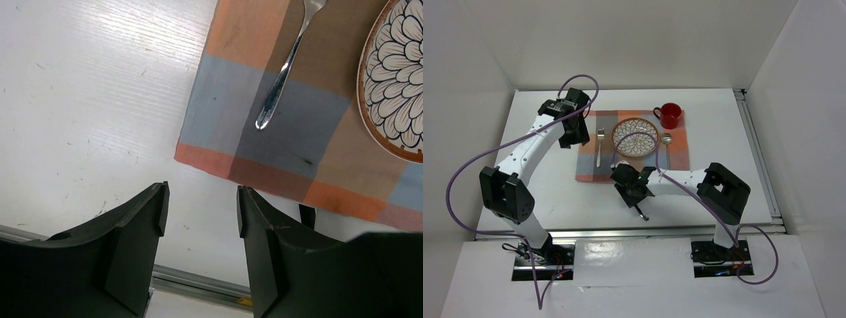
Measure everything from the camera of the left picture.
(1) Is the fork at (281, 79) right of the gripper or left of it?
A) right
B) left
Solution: A
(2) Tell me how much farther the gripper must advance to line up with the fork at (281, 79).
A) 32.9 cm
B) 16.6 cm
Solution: B
